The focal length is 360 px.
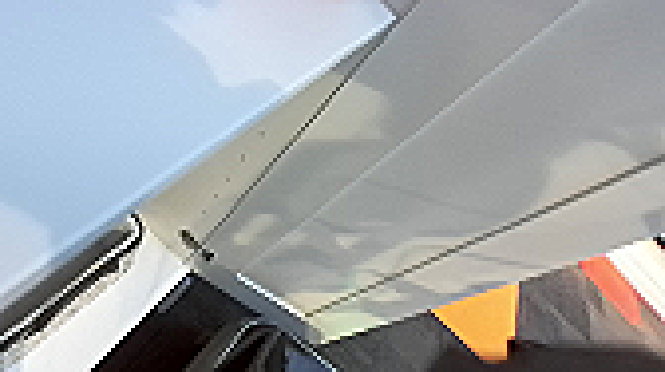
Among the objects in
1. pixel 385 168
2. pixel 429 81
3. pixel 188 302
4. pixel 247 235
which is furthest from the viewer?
pixel 188 302

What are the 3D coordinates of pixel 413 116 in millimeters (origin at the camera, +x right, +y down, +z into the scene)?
(103, -95, 425)

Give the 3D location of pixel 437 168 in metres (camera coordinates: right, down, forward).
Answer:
(0.142, -0.036, 0.459)

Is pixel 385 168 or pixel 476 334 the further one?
pixel 476 334

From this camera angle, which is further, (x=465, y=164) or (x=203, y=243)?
(x=203, y=243)

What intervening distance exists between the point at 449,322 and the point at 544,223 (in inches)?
38.37

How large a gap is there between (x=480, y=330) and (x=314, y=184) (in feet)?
3.77

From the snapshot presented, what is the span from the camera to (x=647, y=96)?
32.5 centimetres

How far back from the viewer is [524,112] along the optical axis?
37.4 centimetres

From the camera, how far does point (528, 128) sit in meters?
0.38

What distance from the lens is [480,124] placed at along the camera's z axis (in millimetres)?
400

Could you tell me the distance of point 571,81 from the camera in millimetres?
339

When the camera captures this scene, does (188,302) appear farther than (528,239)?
Yes

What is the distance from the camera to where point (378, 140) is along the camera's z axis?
1.525 feet

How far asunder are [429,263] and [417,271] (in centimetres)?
3.0

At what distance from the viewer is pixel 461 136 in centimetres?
41.8

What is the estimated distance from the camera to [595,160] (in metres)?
0.38

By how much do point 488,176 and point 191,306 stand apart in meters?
0.76

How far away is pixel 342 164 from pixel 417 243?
17.6 cm

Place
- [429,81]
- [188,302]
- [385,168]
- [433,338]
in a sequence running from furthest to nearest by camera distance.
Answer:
[433,338] → [188,302] → [385,168] → [429,81]

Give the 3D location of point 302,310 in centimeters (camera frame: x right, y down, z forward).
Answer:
(-5.8, 26.9, 83.2)

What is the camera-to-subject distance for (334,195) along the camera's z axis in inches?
21.93

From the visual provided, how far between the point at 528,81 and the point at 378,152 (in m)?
0.19
